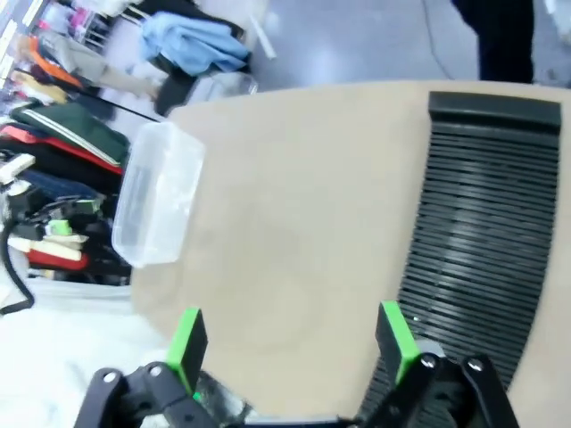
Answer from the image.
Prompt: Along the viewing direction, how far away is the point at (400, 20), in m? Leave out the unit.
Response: 1.355

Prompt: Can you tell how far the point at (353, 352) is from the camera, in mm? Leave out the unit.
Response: 425

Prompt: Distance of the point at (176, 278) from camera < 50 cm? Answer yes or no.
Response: no

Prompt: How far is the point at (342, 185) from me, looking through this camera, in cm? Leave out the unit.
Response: 48.6

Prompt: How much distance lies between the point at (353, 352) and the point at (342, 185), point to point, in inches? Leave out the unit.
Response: 9.8

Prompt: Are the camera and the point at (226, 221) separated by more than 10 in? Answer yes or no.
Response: yes

